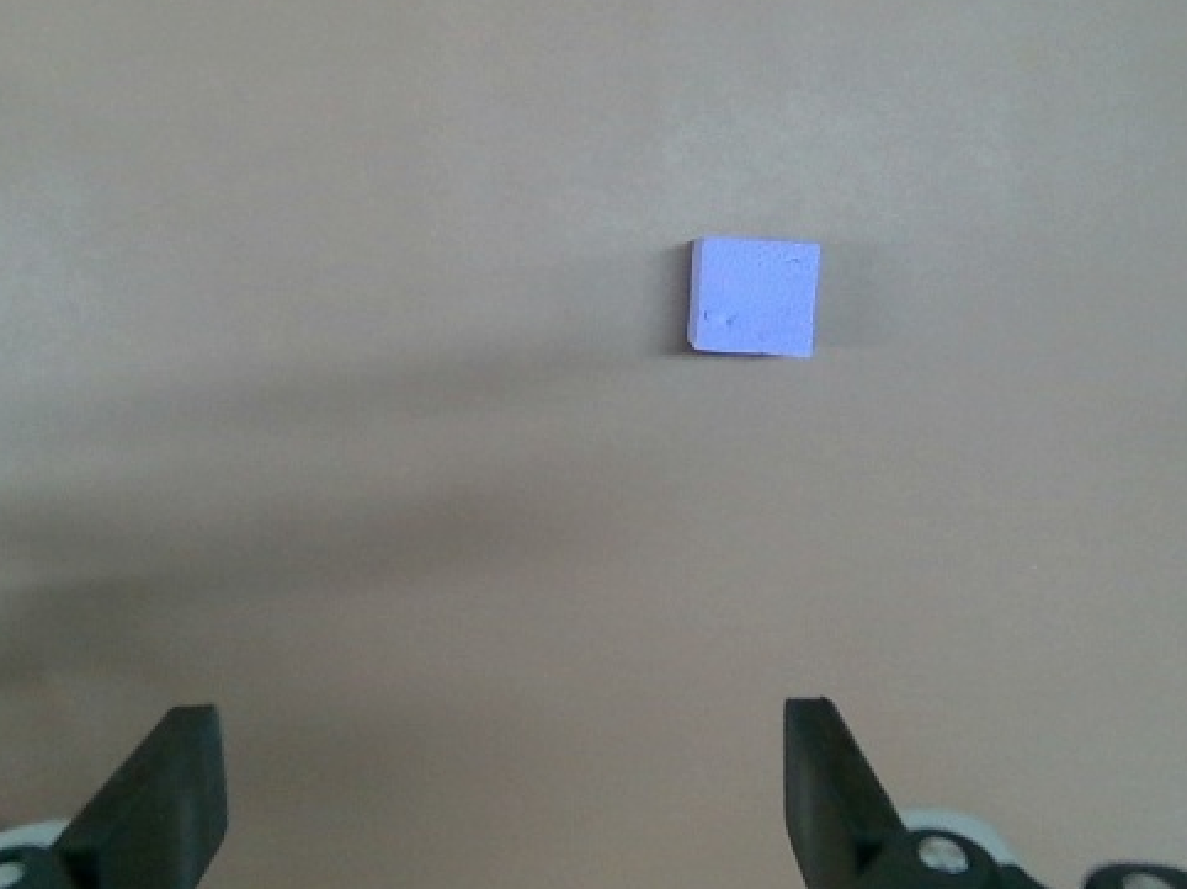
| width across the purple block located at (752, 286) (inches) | 2.4 |
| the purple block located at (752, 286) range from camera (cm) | 48.7 |
